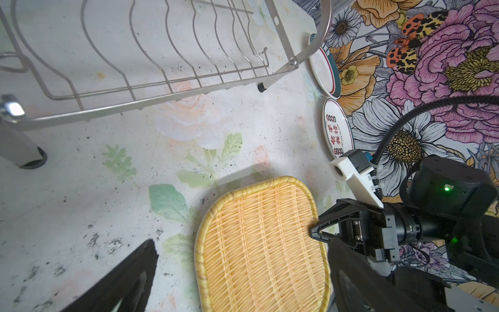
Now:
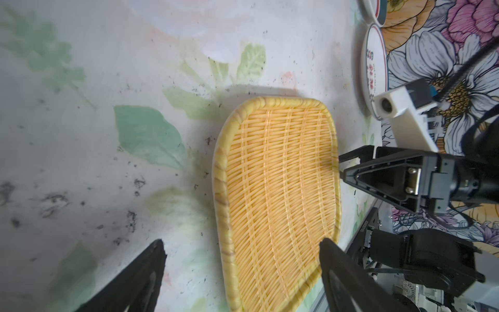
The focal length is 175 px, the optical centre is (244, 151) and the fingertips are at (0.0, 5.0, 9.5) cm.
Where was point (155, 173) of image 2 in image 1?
[169, 225]
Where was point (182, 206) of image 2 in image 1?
[184, 247]
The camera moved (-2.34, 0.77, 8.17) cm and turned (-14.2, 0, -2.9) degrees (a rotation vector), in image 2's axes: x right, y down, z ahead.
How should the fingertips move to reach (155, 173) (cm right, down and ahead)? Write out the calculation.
In image 1: (169, 225)
Lens distortion: small, but non-square pixels can throw off triangulation
Depth by eye ≈ 11.5 cm
Right of the camera = (x - centre x) × depth / focal length = (155 - 244) × 11.5 / 175 = -5.8 cm
Down from the camera = (y - centre y) × depth / focal length = (173 - 151) × 11.5 / 175 = 1.4 cm
Offset = (right, down, depth) - fingertips = (-5.8, 1.4, 11.5) - (0.0, 5.0, 9.5) = (-5.8, -3.6, 2.0) cm
Between the fingers? no
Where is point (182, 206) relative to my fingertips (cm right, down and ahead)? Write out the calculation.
In image 1: (184, 247)
Lens distortion: small, but non-square pixels can throw off triangulation
Depth by eye ≈ 12.7 cm
Right of the camera ≈ -4.5 cm
Down from the camera ≈ 3.8 cm
Offset = (right, down, depth) - fingertips = (-4.5, 3.8, 12.7) - (0.0, 5.0, 9.5) = (-4.5, -1.2, 3.2) cm
Between the fingers? no
